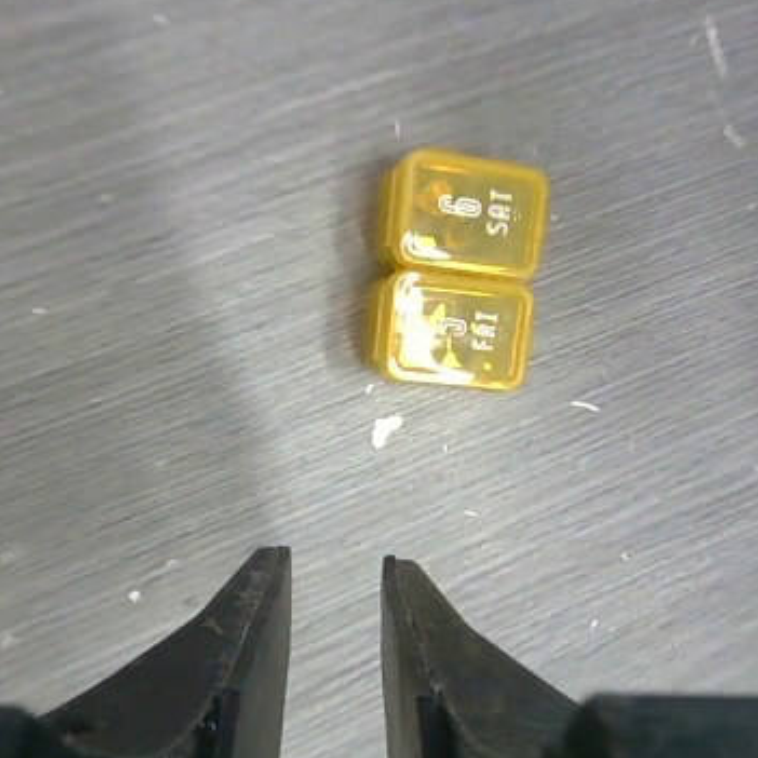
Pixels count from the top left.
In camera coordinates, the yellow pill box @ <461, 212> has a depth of twenty-one centimetres.
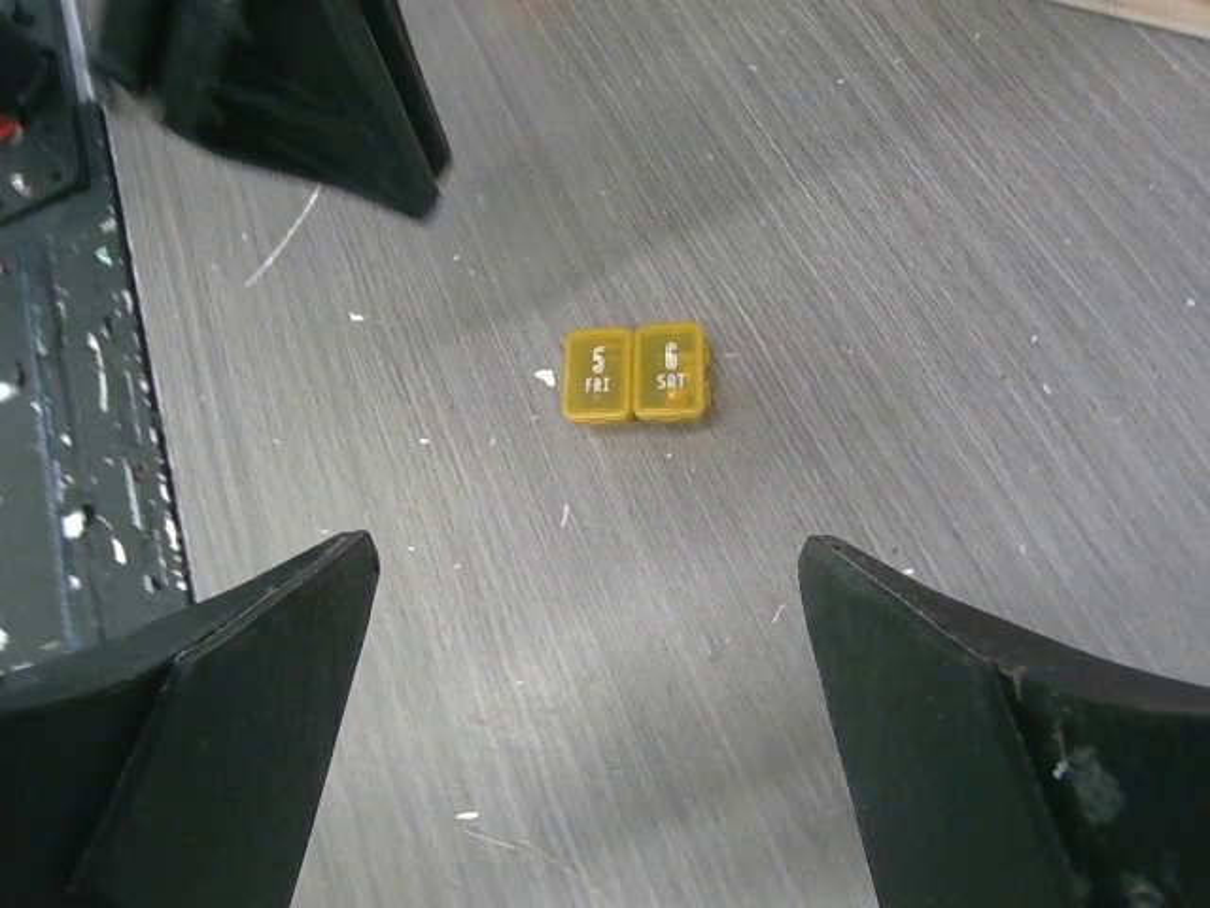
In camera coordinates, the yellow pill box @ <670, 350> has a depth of thirty centimetres.
